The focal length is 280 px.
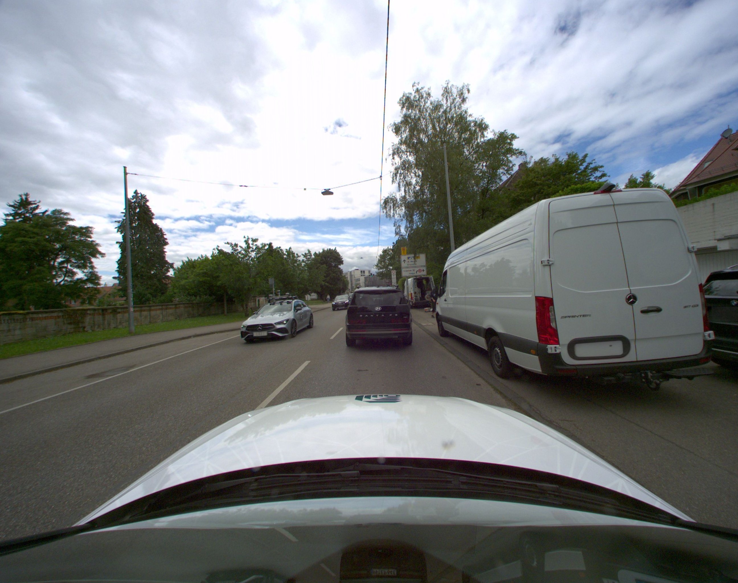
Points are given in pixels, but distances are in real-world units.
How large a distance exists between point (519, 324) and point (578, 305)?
2.49ft

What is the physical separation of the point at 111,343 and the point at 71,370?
466 centimetres

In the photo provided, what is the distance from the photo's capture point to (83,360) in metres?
8.19

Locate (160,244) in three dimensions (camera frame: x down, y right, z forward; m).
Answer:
(-7.51, -36.10, 46.58)

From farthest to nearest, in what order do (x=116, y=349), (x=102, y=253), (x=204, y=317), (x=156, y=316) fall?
(x=102, y=253), (x=204, y=317), (x=156, y=316), (x=116, y=349)

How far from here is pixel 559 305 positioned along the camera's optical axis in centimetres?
332

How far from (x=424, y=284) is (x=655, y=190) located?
66.2ft

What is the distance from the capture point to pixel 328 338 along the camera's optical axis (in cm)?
955

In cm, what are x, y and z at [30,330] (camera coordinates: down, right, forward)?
(179, -1510, 1215)

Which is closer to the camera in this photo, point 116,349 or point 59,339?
point 116,349

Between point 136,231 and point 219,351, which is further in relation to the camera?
point 136,231

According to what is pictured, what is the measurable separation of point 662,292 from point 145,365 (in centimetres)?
1077

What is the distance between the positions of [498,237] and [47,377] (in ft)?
34.5

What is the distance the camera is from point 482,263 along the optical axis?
518 cm

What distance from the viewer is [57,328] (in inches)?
520

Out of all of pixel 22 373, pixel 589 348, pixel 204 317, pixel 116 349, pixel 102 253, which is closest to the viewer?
pixel 589 348

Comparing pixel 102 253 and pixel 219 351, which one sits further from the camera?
pixel 102 253

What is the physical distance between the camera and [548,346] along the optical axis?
330cm

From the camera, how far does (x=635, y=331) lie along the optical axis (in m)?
3.24

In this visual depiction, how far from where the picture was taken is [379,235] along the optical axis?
899 inches

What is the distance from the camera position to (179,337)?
12.6 meters

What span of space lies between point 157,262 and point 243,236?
34488 millimetres

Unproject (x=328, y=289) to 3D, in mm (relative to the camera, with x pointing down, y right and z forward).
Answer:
(-2, -9573, 58094)
